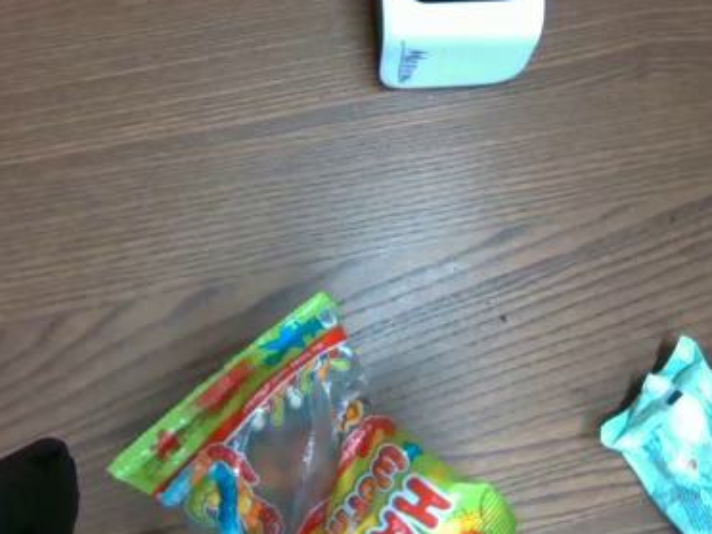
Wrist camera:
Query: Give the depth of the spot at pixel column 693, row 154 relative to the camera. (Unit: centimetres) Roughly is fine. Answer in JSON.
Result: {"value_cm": 38}
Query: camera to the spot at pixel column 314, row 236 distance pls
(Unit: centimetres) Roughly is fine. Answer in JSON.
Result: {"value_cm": 37}
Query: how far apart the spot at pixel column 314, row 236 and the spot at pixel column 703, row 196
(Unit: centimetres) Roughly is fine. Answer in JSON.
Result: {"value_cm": 25}
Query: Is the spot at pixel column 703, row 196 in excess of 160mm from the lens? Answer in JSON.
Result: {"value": true}
